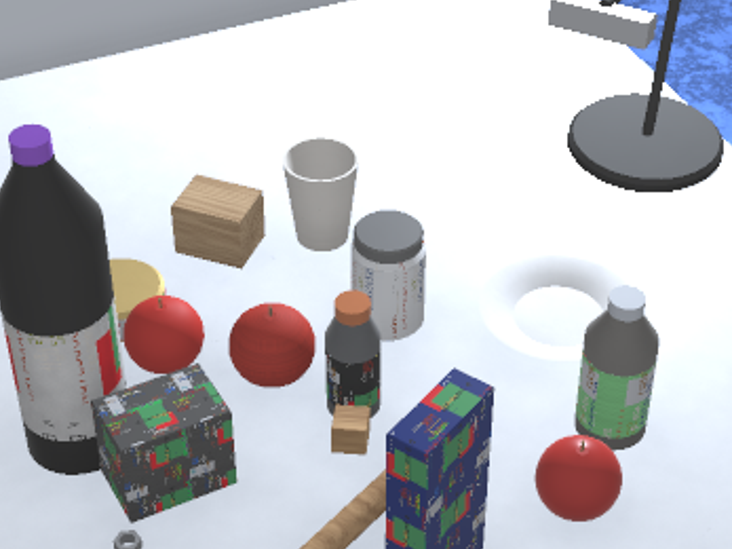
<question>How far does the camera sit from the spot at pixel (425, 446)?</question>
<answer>around 3.8ft</answer>
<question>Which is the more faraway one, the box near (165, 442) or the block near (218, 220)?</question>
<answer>the block</answer>
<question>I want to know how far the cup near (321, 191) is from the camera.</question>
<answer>around 5.0ft</answer>
